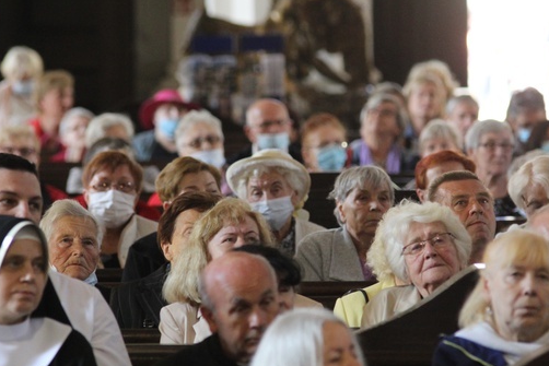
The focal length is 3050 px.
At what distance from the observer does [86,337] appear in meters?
9.37

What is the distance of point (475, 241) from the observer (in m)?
12.3

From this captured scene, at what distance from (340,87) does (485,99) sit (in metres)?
2.40

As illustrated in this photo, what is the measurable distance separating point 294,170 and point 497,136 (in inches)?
104

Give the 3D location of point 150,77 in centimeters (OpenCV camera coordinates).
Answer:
(-139, -119, 3408)

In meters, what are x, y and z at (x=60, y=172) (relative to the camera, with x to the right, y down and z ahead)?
(-1.32, -0.07, 18.82)

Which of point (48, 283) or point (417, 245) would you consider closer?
point (48, 283)

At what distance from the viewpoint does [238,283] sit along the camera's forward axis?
877 centimetres

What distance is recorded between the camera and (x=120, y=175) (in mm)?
14234

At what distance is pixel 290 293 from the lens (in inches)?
368

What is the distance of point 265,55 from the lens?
85.3ft

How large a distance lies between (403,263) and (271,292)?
205 cm

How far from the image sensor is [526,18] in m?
34.1

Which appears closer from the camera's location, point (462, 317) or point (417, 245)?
point (462, 317)

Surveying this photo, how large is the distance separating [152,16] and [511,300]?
25.6 metres

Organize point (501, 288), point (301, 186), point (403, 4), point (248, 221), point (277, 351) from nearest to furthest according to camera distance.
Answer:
point (277, 351) → point (501, 288) → point (248, 221) → point (301, 186) → point (403, 4)

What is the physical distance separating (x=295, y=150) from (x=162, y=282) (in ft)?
22.9

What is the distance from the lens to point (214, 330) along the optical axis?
8932 mm

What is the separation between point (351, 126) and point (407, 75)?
12.9 ft

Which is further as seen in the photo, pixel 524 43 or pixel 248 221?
pixel 524 43

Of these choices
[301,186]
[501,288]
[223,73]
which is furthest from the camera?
[223,73]

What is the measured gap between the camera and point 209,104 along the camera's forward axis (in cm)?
2576

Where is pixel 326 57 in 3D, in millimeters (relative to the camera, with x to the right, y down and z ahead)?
(516, -1249, 30223)
